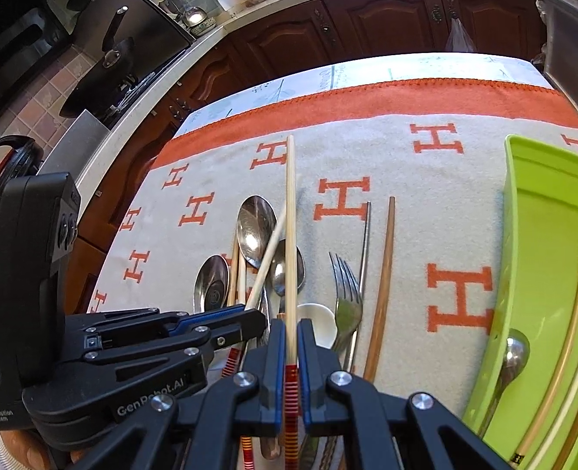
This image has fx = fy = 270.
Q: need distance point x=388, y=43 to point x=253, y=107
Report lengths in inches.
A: about 24.6 in
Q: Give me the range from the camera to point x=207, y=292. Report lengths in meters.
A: about 0.218 m
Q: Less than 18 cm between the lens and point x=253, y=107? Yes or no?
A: no
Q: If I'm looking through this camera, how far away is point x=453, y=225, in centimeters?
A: about 16.2 cm
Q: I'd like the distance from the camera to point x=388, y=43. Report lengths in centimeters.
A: about 65.4 cm
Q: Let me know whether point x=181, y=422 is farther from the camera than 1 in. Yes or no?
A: yes
